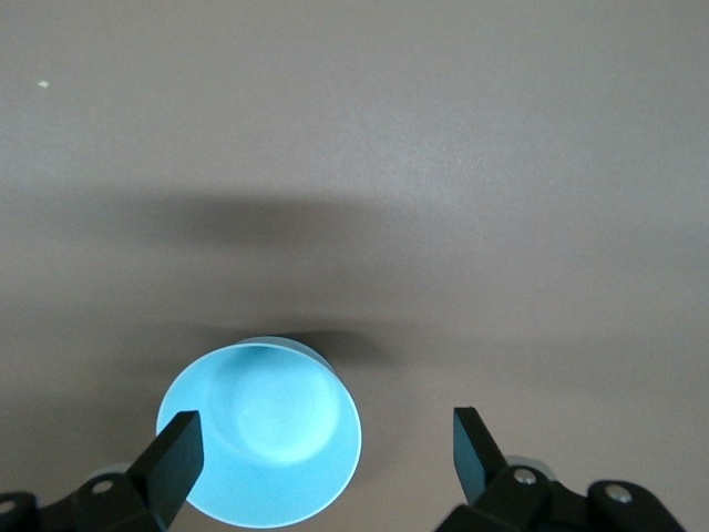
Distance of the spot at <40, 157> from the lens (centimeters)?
26.3 centimeters
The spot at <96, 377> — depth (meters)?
0.290 meters
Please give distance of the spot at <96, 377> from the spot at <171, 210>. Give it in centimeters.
12.8 centimeters
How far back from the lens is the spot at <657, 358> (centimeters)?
29.4 centimeters
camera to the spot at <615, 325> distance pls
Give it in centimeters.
28.9 centimeters
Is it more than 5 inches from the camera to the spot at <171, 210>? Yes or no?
Yes
